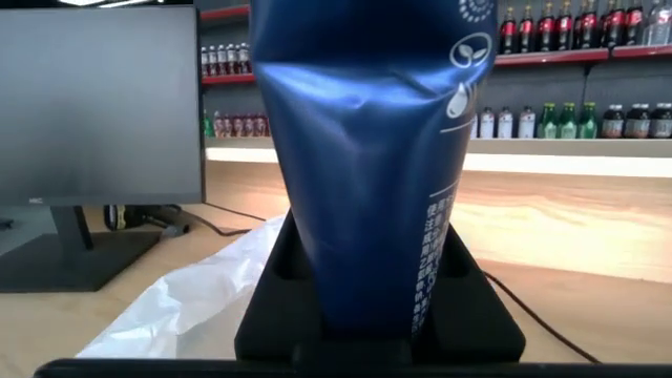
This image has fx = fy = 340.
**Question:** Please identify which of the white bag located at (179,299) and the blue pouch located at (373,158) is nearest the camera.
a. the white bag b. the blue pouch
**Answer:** b.

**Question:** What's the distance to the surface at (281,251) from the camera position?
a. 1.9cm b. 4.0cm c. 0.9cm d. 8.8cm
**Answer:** d.

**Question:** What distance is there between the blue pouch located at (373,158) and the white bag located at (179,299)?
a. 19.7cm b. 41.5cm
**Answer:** a.

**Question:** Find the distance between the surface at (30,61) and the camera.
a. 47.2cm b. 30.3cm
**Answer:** a.

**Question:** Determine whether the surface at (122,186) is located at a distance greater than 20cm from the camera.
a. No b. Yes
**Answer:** b.

